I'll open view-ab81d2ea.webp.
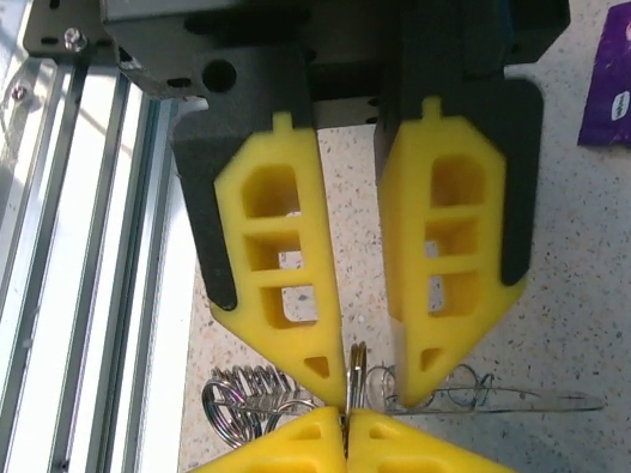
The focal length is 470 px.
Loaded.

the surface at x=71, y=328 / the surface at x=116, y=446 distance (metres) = 0.070
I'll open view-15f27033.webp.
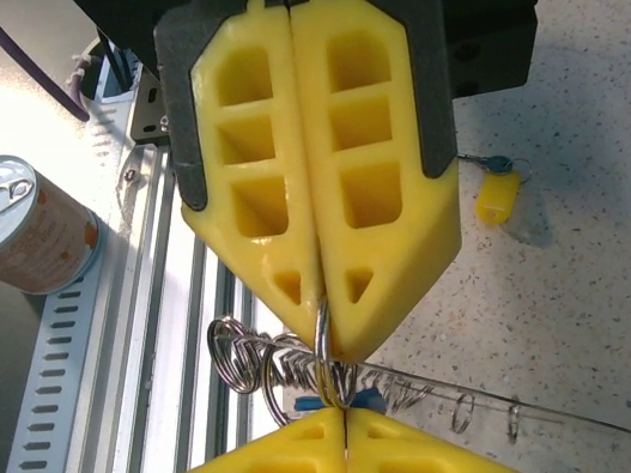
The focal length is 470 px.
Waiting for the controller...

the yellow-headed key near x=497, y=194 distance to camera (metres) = 0.292
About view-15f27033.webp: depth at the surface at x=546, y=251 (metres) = 0.278
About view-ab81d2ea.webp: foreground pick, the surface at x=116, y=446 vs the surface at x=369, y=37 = surface at x=369, y=37
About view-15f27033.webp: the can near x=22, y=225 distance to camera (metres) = 0.288
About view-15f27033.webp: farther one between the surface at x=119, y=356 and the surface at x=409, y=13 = surface at x=119, y=356
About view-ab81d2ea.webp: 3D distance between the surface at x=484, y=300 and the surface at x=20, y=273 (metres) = 0.272
